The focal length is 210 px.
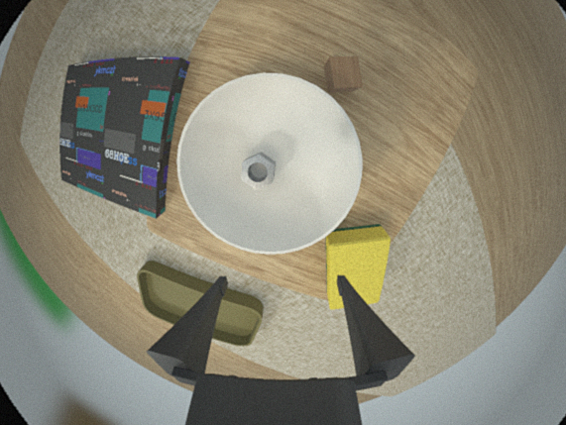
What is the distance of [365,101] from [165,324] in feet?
7.863

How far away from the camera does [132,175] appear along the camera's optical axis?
0.205 meters

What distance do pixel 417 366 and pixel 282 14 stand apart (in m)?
0.882

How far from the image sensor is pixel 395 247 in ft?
0.849

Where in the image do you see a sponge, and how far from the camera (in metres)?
[357, 262], 0.227 metres

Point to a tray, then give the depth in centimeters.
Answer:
(180,299), 31.8 centimeters

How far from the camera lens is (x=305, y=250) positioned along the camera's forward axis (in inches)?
10.40

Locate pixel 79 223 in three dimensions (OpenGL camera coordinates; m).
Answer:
(-0.392, -0.020, -0.271)

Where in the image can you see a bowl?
(296,149)

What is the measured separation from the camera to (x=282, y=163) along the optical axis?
0.710 ft

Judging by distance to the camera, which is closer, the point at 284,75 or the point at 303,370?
the point at 284,75

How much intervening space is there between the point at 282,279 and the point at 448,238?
0.263 metres

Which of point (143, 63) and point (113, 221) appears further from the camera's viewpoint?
point (113, 221)

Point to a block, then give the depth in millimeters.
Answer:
[342,74], 148 millimeters

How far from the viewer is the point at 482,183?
99.5cm

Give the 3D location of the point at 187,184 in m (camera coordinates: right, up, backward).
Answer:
(-0.093, 0.027, -0.190)

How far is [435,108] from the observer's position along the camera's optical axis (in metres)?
0.180

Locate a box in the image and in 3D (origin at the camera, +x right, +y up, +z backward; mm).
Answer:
[121,128], at (-189, 97, -181)

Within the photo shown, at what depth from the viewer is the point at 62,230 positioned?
1.344 m

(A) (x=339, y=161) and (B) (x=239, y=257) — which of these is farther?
(B) (x=239, y=257)

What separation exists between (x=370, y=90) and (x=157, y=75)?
0.223 m

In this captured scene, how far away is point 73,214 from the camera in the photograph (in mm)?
264

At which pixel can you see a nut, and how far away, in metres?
(254,179), 0.213 metres
